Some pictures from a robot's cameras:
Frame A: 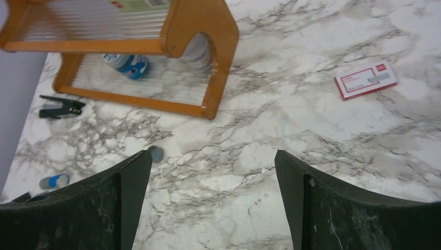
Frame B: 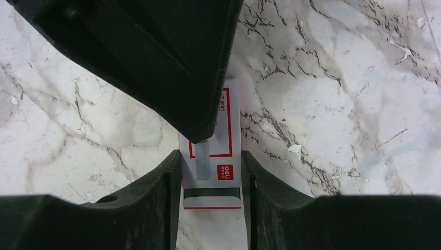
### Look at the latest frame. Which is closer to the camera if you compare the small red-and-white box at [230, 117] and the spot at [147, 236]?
the spot at [147, 236]

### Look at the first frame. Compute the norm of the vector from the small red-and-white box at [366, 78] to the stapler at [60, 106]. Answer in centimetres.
about 67.8 cm

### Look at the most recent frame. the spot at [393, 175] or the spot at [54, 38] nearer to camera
the spot at [54, 38]

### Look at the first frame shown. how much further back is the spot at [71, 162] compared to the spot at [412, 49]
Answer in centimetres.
about 22.0 cm

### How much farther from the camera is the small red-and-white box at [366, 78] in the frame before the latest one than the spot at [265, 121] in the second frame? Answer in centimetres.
17.1 cm

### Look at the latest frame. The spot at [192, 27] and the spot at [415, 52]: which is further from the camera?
the spot at [415, 52]

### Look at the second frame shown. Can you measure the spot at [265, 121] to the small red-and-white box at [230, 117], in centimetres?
about 2.5 cm

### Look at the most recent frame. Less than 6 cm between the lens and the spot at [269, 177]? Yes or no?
no

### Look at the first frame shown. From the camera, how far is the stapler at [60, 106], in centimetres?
about 57.8 cm

